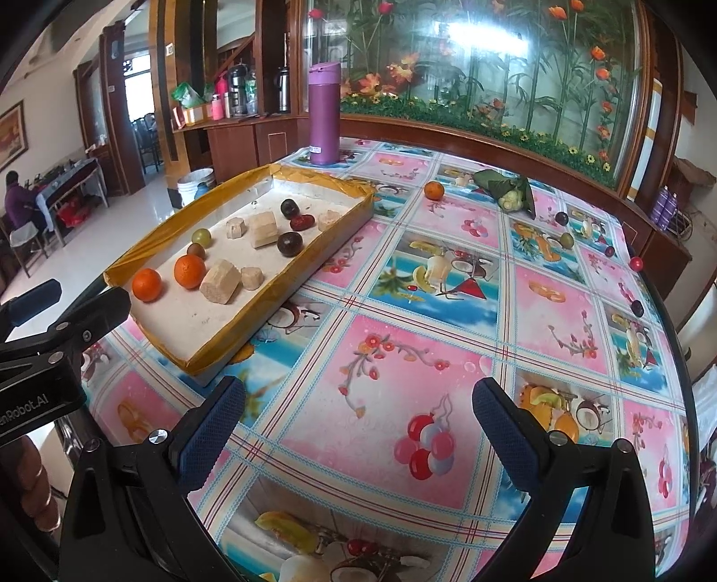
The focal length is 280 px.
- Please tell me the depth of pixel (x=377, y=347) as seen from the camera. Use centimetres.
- It's about 20.9 centimetres away.
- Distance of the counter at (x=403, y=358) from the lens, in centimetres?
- Around 20.3 centimetres.
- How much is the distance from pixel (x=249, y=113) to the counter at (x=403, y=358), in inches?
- Somewhere around 69.4 inches.
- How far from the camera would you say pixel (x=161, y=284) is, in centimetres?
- Roughly 23.3 centimetres from the viewpoint.
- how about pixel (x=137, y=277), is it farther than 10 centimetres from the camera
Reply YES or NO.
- YES
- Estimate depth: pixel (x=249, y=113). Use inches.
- The depth is 51.6 inches.
